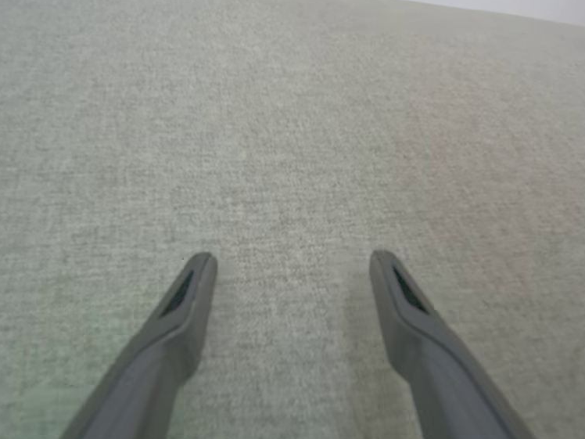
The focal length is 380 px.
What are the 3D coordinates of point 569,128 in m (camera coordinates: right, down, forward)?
(0.135, -0.044, 0.186)

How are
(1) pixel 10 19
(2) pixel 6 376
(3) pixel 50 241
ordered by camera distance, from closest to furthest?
(2) pixel 6 376 → (3) pixel 50 241 → (1) pixel 10 19

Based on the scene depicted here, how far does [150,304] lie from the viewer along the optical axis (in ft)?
0.313

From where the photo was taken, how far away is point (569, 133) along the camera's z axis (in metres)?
0.183

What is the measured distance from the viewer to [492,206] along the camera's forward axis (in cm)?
13.9

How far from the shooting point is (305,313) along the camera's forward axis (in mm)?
101

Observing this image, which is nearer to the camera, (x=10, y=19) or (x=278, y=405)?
(x=278, y=405)

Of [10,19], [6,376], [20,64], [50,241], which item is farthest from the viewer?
[10,19]

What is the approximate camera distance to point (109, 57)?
0.547ft

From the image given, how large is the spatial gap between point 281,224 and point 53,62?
126mm

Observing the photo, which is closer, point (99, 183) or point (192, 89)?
point (99, 183)

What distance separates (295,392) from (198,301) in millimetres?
31

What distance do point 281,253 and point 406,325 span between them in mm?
43

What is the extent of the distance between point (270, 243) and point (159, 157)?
50mm

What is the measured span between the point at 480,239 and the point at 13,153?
156 mm

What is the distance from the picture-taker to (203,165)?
12.9cm

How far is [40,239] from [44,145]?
0.131 feet

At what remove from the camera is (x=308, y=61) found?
18.9 centimetres

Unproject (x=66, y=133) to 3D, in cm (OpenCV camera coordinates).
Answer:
(-7.8, -3.0, 13.0)

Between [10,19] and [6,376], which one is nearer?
[6,376]

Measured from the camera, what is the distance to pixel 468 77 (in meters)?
0.204

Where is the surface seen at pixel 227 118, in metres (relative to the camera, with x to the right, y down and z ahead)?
(-0.025, -0.039, 0.147)

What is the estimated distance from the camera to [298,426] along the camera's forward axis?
0.277 feet
